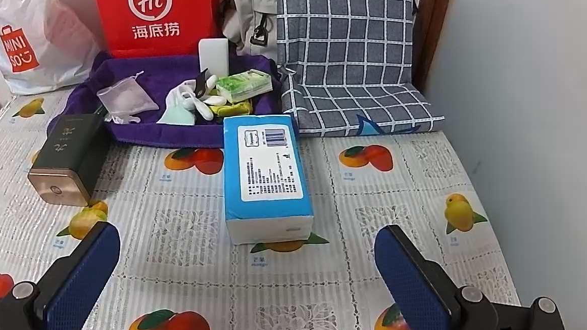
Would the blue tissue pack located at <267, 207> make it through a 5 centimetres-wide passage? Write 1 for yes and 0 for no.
0
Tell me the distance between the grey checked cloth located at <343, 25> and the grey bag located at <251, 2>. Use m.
0.175
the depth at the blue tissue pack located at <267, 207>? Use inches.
12.1
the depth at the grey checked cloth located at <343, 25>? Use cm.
50.6
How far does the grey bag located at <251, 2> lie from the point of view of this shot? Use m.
0.544
